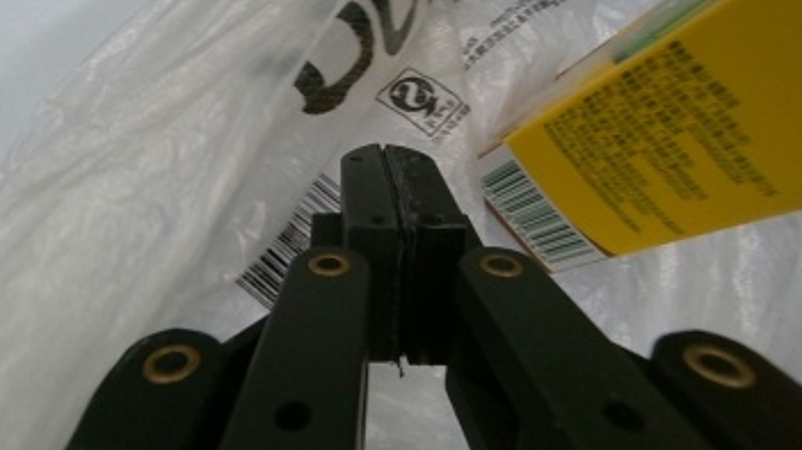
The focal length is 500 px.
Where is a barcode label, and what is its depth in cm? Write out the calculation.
Pixel: (560, 245)
Endpoints: (484, 159), (577, 263)
Size in pixels = sqrt((577 - 484)**2 + (263 - 159)**2) = 140 px
Actual size ~ 3.7 cm
Depth = focal length * actual size / size in pixels = 500 * 3.7 / 140 = 13.2 cm
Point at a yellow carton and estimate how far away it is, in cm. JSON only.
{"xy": [668, 154], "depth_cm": 9.8}
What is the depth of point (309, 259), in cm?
7.6
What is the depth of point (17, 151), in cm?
11.3
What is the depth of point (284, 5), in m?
0.143
